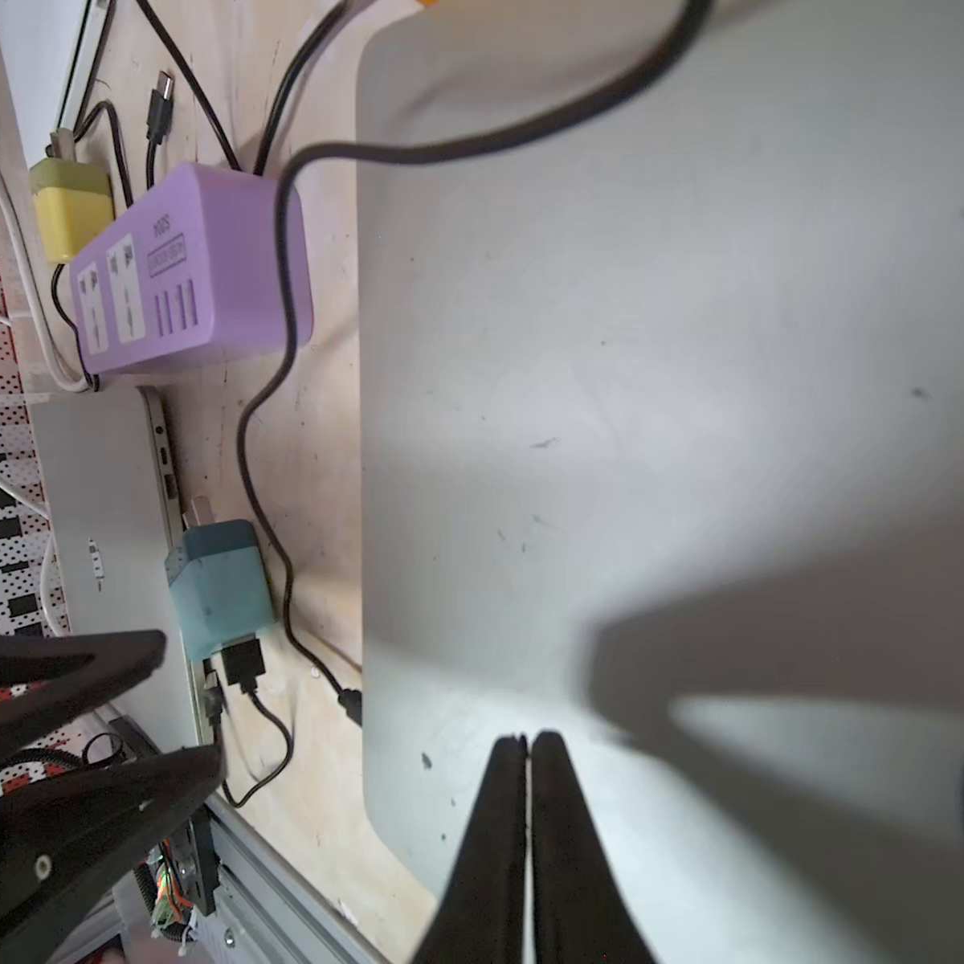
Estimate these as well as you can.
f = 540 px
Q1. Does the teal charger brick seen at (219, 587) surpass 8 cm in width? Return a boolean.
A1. false

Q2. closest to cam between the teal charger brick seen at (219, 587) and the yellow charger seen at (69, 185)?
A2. Pretty sure it's the teal charger brick.

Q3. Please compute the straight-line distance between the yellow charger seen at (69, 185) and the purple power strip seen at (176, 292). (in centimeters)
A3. It comes to 17.7 cm.

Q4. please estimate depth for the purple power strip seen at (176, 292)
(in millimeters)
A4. The camera is 174 mm from the purple power strip seen at (176, 292).

